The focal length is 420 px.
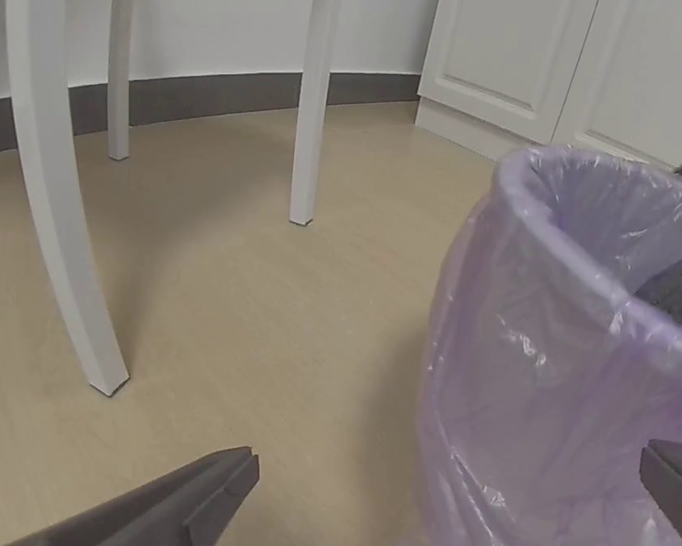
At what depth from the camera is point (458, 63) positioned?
907mm

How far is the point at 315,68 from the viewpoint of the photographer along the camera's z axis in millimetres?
465

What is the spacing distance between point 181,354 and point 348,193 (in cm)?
40.1

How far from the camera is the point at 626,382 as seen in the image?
0.304 feet

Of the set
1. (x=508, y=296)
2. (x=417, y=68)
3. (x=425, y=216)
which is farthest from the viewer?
(x=417, y=68)

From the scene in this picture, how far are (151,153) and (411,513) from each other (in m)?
0.703

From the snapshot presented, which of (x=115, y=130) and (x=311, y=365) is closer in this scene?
(x=311, y=365)

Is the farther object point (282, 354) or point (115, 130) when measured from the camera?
point (115, 130)

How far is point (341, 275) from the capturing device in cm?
50.2

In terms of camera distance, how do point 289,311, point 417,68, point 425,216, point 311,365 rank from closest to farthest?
point 311,365 < point 289,311 < point 425,216 < point 417,68

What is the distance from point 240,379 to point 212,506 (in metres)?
0.289

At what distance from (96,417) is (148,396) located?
1.80 inches

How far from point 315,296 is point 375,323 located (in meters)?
0.074

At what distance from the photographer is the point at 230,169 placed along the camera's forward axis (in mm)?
704

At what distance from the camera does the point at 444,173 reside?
0.823 metres

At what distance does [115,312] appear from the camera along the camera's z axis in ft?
1.338

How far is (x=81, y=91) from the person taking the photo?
27.97 inches

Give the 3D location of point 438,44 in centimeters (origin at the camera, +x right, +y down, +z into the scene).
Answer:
(22.3, -56.8, 93.0)

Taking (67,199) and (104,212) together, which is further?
(104,212)

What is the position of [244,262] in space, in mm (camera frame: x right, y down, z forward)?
(-114, -12, 499)

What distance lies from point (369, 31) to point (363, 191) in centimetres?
64.0

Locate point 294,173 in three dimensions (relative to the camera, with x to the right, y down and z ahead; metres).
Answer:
(-0.062, -0.129, 0.547)

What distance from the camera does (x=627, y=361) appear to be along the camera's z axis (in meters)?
0.091
